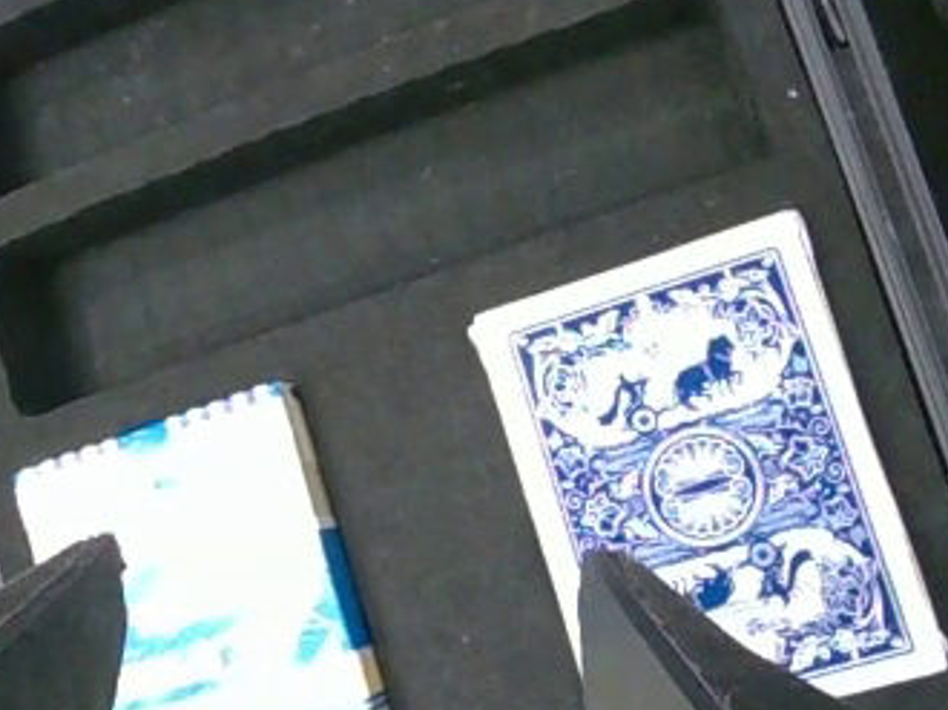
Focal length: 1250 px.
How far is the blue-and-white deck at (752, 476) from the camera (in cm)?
23.6
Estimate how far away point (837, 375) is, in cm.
23.4
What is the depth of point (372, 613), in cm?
25.8
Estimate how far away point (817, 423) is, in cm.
23.5
